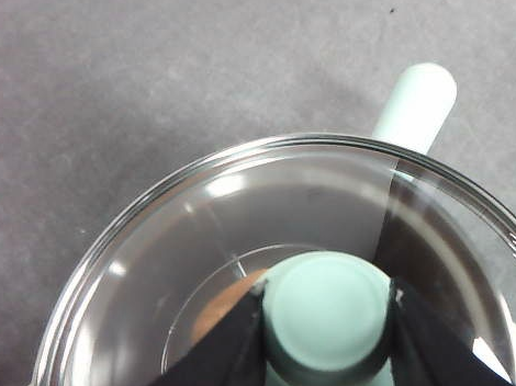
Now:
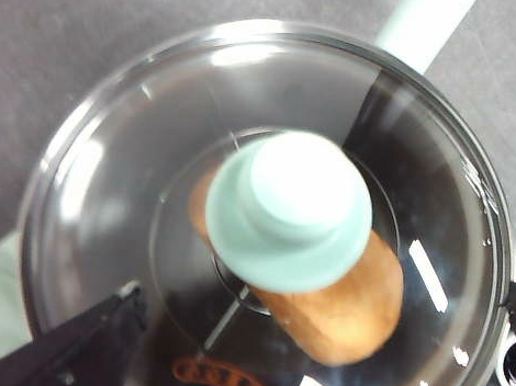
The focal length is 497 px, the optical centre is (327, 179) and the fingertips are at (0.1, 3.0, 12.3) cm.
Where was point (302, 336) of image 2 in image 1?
out of view
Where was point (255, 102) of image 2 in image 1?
[264, 218]
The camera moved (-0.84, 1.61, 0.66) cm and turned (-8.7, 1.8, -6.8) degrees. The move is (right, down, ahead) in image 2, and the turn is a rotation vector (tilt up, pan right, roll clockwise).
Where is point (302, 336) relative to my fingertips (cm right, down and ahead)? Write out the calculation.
In image 1: out of view, so can't triangulate
Depth ≈ 17.1 cm
Right of the camera = (x − centre x) × depth ÷ focal length = (302 − 327) × 17.1 ÷ 497 = -0.9 cm
Down from the camera = (y − centre y) × depth ÷ focal length = (336 − 179) × 17.1 ÷ 497 = 5.4 cm
From the fingertips = (right, down, depth) − fingertips = (-0.9, 5.4, 17.1) − (0.1, 3.0, 12.3) = (-1.0, 2.4, 4.8) cm
Between the fingers? no
